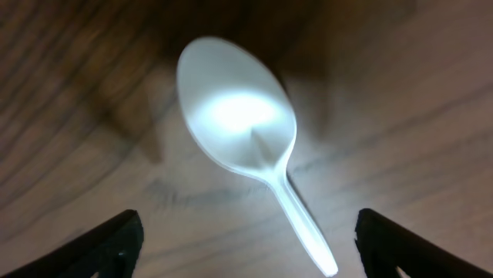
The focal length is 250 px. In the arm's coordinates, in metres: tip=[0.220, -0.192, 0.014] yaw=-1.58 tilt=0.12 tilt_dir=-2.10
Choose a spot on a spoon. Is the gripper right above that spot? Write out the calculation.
Spoon: at (236, 109)
Where the gripper would land: (237, 181)
Error right in the image: about 0.000 m
Error up in the image: about 0.040 m
Image right, in the arm's axes = (cos(yaw), sin(yaw)) = (cos(-1.58), sin(-1.58)) = (-0.009, -1.000)
Image up, in the arm's axes = (-sin(yaw), cos(yaw)) = (1.000, -0.009)
Move = error right * image right + error up * image up = 0.000 * (-0.009, -1.000) + 0.040 * (1.000, -0.009) = (0.040, 0.000) m
New position = tip + move = (0.220, -0.192) + (0.040, 0.000) = (0.260, -0.192) m
Length of the move = sqrt(0.040^2 + 0.000^2) = 0.040 m
Lined up (within 0.02 m)? 0.040 >= 0.02, so no
